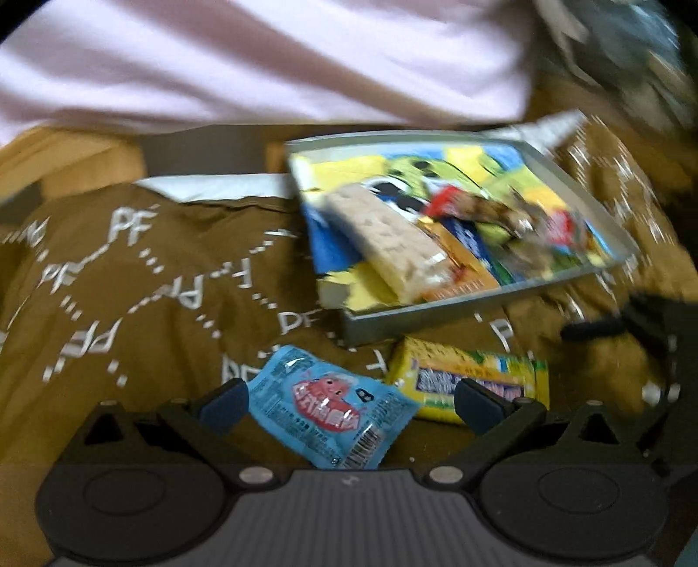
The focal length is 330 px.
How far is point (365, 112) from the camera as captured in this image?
33.3 cm

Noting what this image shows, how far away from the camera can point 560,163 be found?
37.0cm

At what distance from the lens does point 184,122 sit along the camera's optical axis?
0.797 ft

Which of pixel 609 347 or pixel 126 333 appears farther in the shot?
pixel 609 347

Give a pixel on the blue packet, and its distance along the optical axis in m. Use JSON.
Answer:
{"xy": [334, 408], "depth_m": 0.166}

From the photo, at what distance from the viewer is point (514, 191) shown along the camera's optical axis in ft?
1.10

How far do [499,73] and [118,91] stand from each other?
54.3 cm

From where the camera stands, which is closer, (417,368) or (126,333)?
(126,333)

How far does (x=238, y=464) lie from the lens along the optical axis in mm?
65

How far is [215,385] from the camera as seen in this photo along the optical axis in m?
0.17

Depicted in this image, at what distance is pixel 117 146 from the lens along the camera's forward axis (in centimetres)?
23.0

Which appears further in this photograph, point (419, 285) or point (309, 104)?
point (309, 104)

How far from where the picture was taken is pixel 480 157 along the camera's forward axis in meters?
0.39

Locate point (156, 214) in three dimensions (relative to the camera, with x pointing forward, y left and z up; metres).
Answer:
(0.212, 0.152, 0.068)

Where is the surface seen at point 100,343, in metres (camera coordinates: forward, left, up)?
(0.135, 0.135, -0.022)

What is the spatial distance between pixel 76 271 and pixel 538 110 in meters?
0.72

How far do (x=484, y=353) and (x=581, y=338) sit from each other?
81 millimetres

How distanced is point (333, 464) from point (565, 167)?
0.47 m
